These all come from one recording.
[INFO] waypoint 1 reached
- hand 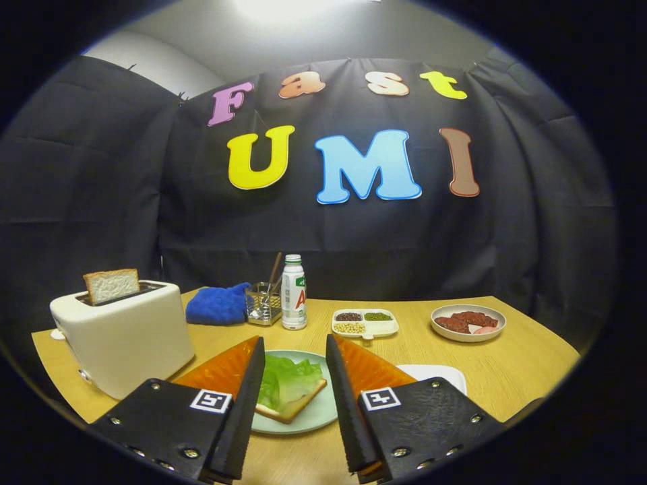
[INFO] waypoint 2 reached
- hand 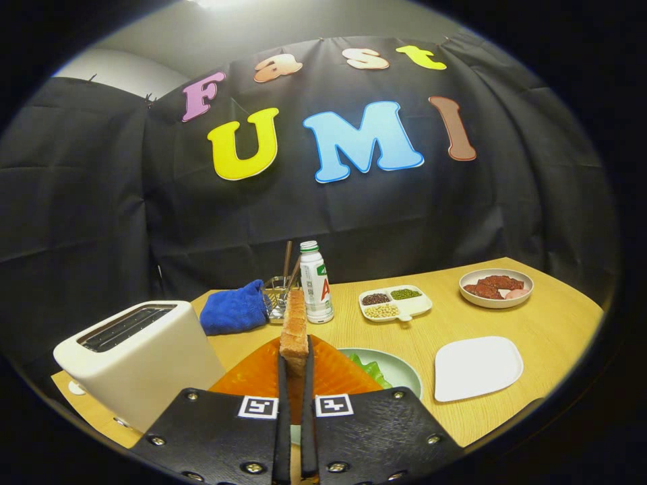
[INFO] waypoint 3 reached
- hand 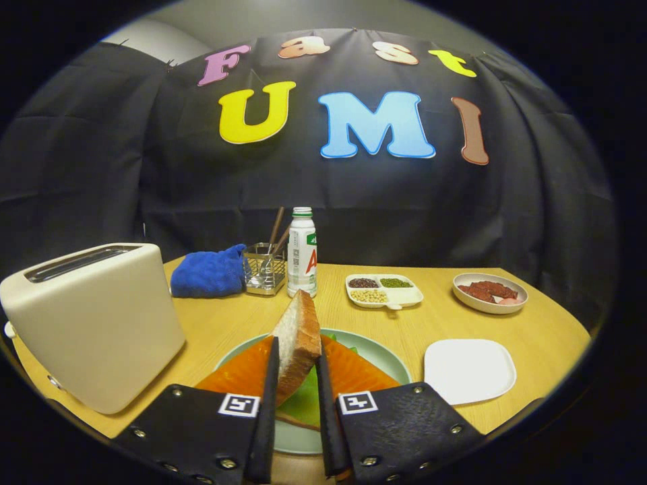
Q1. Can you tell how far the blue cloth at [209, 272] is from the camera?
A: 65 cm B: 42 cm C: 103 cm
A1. B

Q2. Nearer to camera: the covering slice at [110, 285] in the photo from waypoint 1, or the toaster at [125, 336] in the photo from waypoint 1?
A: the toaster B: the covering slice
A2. A

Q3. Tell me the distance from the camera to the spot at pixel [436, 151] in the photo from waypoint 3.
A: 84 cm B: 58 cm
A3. B

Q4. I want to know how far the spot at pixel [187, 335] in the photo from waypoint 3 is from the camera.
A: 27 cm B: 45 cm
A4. A

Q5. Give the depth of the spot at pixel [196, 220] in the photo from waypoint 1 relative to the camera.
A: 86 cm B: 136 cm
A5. A

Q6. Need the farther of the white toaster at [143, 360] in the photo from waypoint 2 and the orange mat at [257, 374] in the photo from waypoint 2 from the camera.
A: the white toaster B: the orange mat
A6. A

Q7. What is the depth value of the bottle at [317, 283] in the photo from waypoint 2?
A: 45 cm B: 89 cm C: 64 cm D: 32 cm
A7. A

